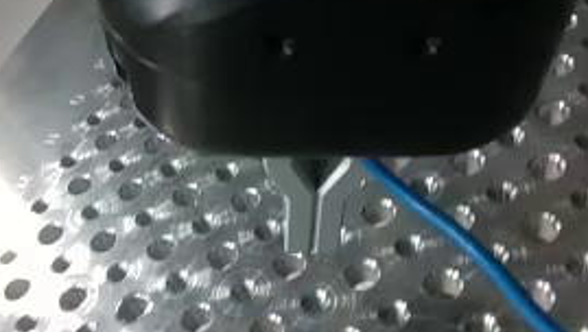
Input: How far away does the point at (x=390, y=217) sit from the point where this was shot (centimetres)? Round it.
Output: 18 centimetres
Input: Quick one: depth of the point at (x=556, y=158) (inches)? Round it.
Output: 7 inches
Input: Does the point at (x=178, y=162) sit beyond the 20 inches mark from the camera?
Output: no
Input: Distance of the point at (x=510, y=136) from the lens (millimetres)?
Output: 188 millimetres
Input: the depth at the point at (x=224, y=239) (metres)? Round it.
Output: 0.19 metres
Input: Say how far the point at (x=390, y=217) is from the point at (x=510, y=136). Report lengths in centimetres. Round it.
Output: 4 centimetres
